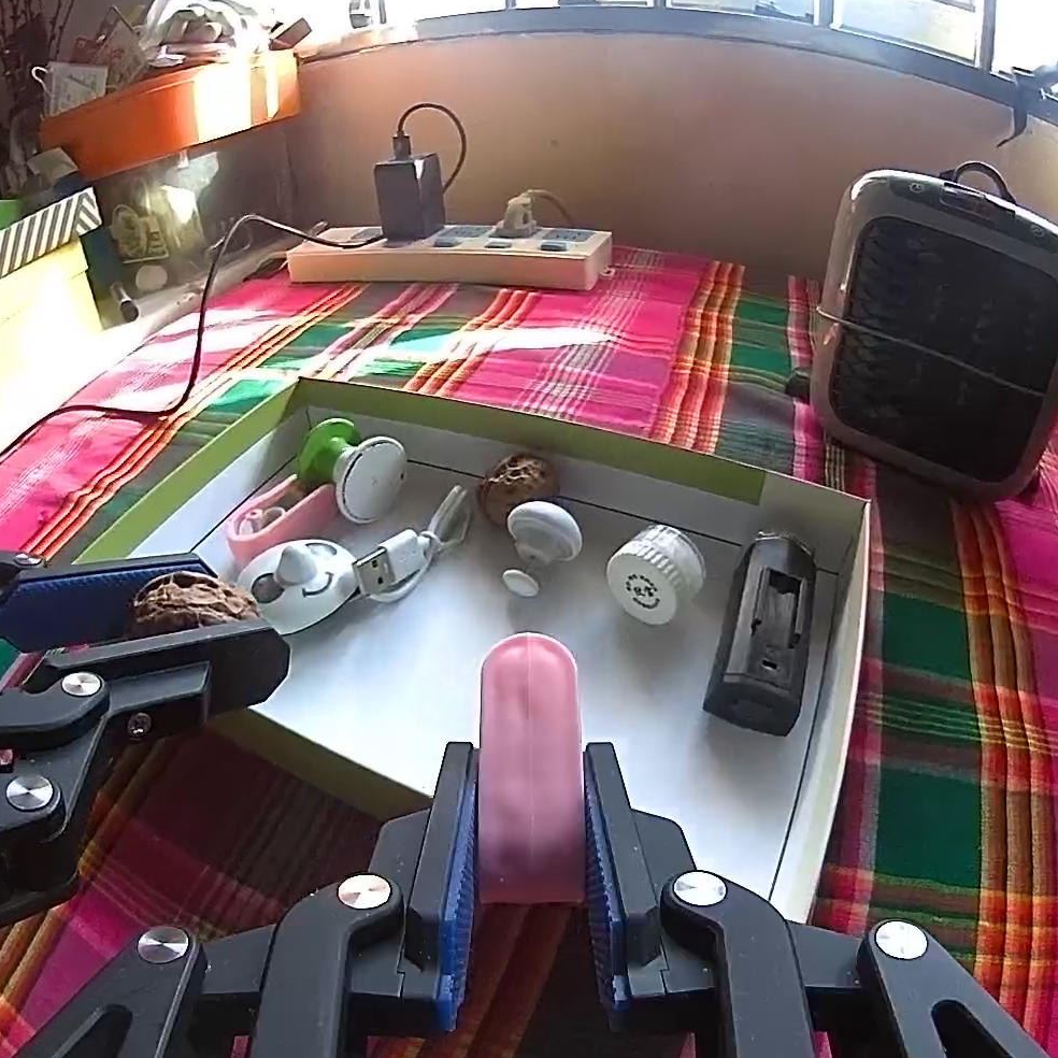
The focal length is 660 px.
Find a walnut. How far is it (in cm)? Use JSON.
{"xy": [516, 480], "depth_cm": 22.8}
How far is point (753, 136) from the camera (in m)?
0.423
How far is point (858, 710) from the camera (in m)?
0.185
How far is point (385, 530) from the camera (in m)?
0.248
